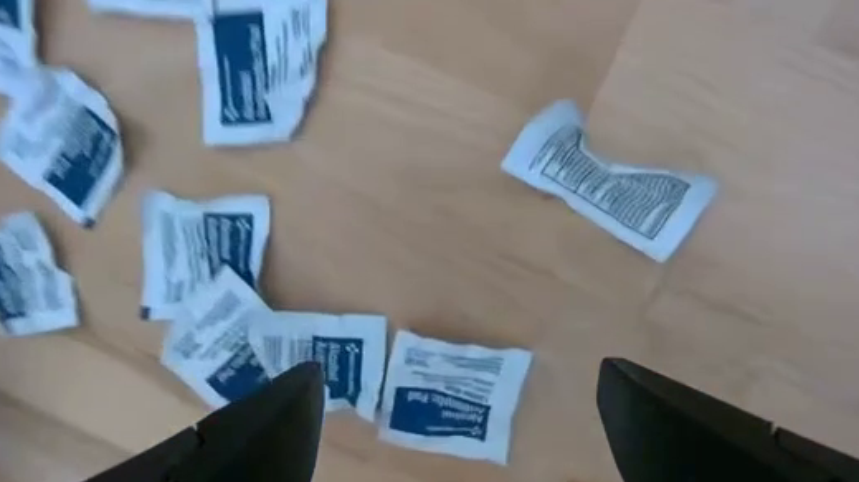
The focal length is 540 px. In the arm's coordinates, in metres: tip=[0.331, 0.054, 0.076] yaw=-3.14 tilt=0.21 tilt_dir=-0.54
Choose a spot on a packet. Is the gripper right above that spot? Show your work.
Packet: pixel (645, 203)
Spot straight below the gripper: (479, 286)
Offset right in the image ≈ 0.051 m
Offset up in the image ≈ 0.030 m
Image right, in the arm's axes = (cos(yaw), sin(yaw)) = (cos(-3.14), sin(-3.14)) = (-1.000, -0.002)
Image up, in the arm's axes = (-sin(yaw), cos(yaw)) = (0.002, -1.000)
Move = offset right × image right + offset up × image up = 0.051 × (-1.000, -0.002) + 0.030 × (0.002, -1.000) = (-0.051, -0.030) m
Target = tip + move = (0.331, 0.054) + (-0.051, -0.030) = (0.280, 0.024) m
Length of the move = √((-0.051)² + (-0.030)²) = 0.059 m
Lined up (within 0.02 m)? 0.059 ≥ 0.02, so no
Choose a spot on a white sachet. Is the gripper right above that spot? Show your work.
White sachet: pixel (455, 383)
Spot straight below the gripper: (479, 286)
Offset right in the image ≈ -0.008 m
Offset up in the image ≈ -0.036 m
Image right, in the arm's axes = (cos(yaw), sin(yaw)) = (cos(-3.14), sin(-3.14)) = (-1.000, -0.002)
Image up, in the arm's axes = (-sin(yaw), cos(yaw)) = (0.002, -1.000)
Move = offset right × image right + offset up × image up = -0.008 × (-1.000, -0.002) + (-0.036) × (0.002, -1.000) = (0.008, 0.036) m
Target = tip + move = (0.331, 0.054) + (0.008, 0.036) = (0.339, 0.090) m
Length of the move = √(0.008² + 0.036²) = 0.037 m
Lined up (within 0.02 m)? 0.037 ≥ 0.02, so no
